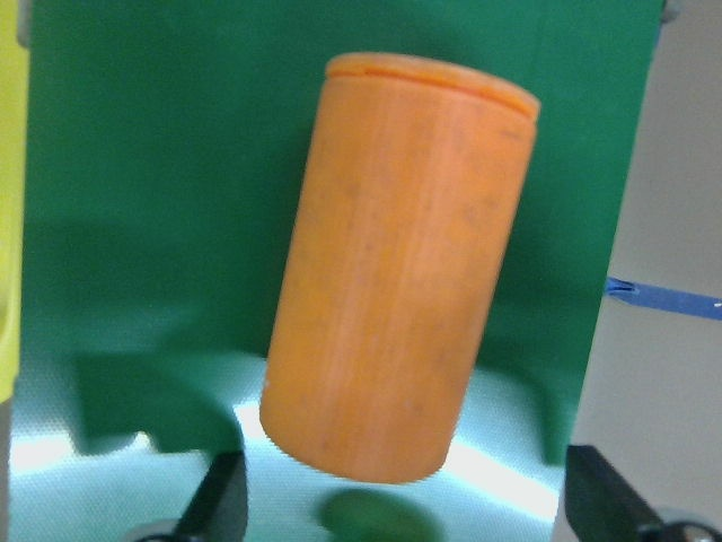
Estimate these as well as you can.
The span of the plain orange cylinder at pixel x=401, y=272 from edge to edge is 1.8 inches.
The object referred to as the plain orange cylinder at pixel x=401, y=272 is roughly 3.4 inches long.
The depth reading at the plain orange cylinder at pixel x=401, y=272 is 4.1 inches.
